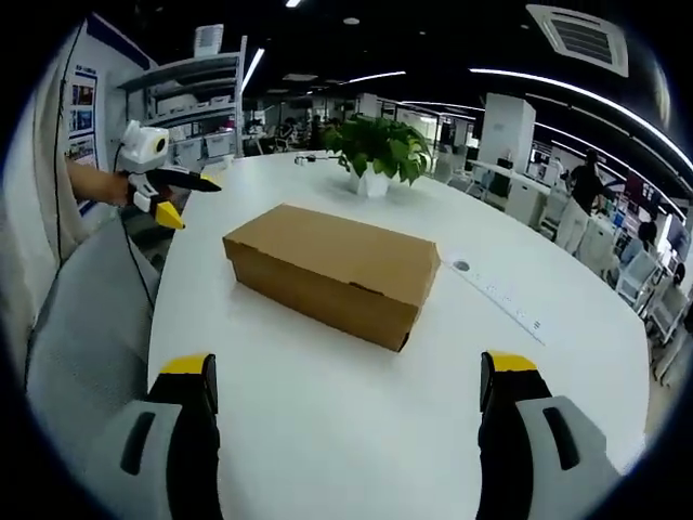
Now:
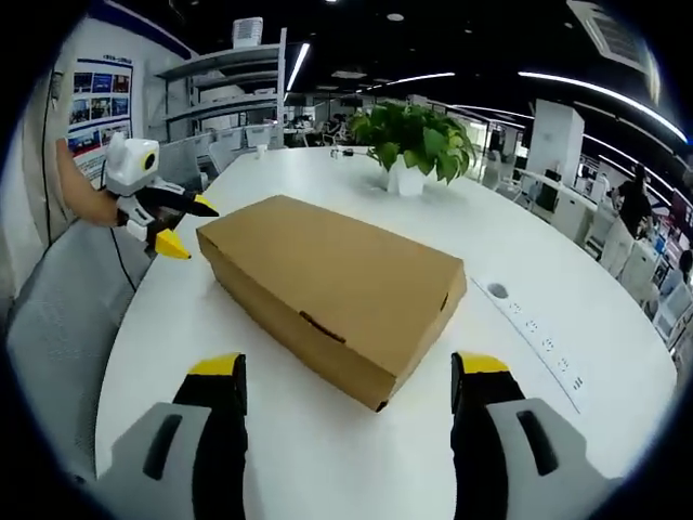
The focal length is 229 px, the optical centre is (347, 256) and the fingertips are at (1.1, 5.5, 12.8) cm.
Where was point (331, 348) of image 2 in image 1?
[370, 302]
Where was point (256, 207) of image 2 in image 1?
[268, 215]
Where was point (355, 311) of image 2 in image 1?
[381, 277]
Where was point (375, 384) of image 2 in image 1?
[400, 321]
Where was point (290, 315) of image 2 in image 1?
[336, 287]
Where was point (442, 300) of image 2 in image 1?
[428, 267]
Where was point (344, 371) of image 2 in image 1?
[377, 320]
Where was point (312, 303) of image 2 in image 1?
[355, 275]
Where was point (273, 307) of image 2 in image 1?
[316, 285]
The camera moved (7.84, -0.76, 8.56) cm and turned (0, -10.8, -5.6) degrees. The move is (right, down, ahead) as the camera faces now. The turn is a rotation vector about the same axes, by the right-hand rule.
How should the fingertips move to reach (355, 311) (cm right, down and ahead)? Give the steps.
Match in image 1: (381, 277)
Lens distortion: small
Corrected for the turn = (381, 277) rotated by (0, 10.8, 5.6) degrees = (425, 284)
Parallax in x = 425 - 355 = 70 px
Pixels from centre = 425 - 347 = 78 px
Depth = (focal length * move right - pixels from centre * move ahead) / parallax = (229 * 7.84 - 78 * 8.56) / 70 = (1795.36 - 667.68) / 70 = 1127.68 / 70 = 16.1 cm
Right of the camera = (x - centre x) * depth / focal length = (355 - 347) * 16.1 / 229 = 0.6 cm
Down from the camera = (y - centre y) * depth / focal length = (311 - 256) * 16.1 / 229 = 3.9 cm
From the fingertips = (right, down, depth) - fingertips = (0.6, 3.9, 16.1) - (1.1, 5.5, 12.8) = (-0.5, -1.6, 3.3) cm
Would the fingertips close on that exact spot? no
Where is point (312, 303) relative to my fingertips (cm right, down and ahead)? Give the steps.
Match in image 1: (355, 275)
Lens distortion: small
Corrected for the turn = (355, 275) rotated by (0, 10.8, 5.6) degrees = (397, 278)
Parallax in x = 397 - 312 = 85 px
Pixels from centre = 397 - 347 = 50 px
Depth = (focal length * move right - pixels from centre * move ahead) / parallax = (229 * 7.84 - 50 * 8.56) / 85 = (1795.36 - 428) / 85 = 1367.36 / 85 = 16.1 cm
Right of the camera: about -2.5 cm
Down from the camera: about 3.5 cm
From the fingertips = (right, down, depth) - fingertips = (-2.5, 3.5, 16.1) - (1.1, 5.5, 12.8) = (-3.6, -2.0, 3.3) cm
Would the fingertips close on that exact spot? no
